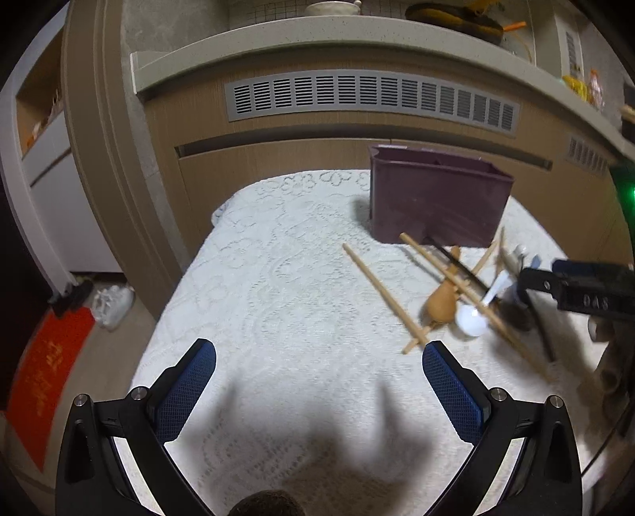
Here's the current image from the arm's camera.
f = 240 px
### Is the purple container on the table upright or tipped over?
It is upright.

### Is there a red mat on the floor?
Yes, a red mat lies on the floor at the left.

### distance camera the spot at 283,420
14.5 cm

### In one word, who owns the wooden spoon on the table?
Unknown; the photo can't tell.

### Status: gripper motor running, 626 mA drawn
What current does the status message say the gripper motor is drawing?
626 mA

